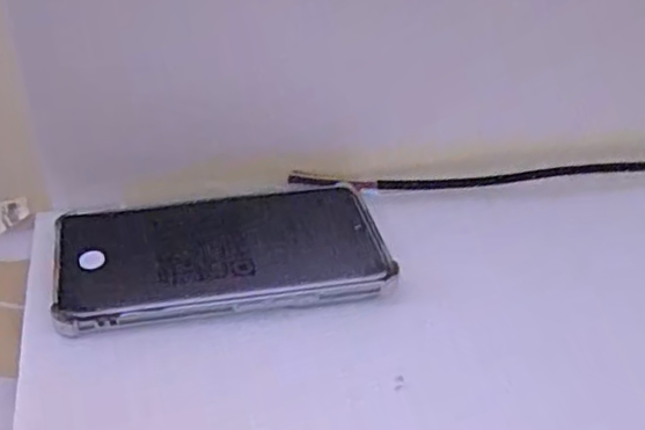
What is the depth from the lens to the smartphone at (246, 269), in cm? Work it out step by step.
Opposite edges: (52, 280), (382, 236)
Physical size parallel to the image plane ≈ 16.8 cm
Size in the image = √((382 − 52)² + (280 − 236)²) = 333 px
Focal length ≈ 730 px
Depth = focal length × physical size / size in the image = 730 × 16.8 / 333 = 36.8 cm
